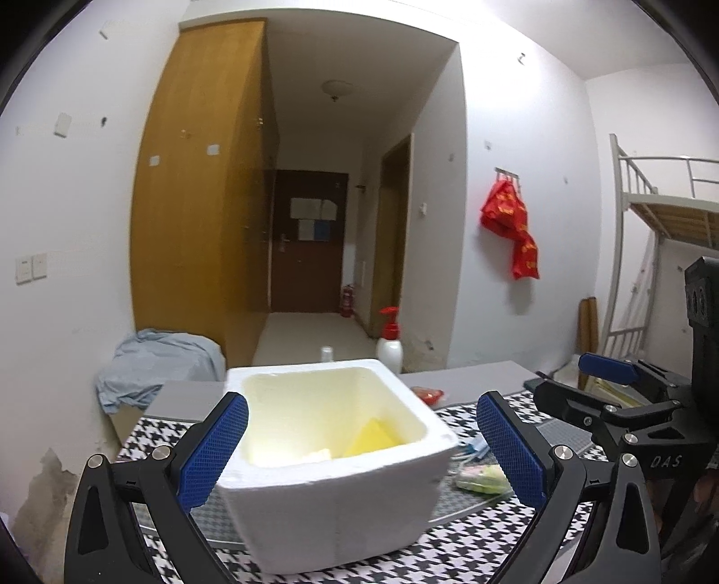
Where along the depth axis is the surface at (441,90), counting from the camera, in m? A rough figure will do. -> 1.44 m.
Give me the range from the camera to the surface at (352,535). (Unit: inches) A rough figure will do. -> 7 in.
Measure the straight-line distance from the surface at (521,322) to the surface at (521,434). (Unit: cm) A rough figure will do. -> 190 cm.
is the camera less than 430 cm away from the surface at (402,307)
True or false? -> True.
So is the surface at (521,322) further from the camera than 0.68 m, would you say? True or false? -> True.
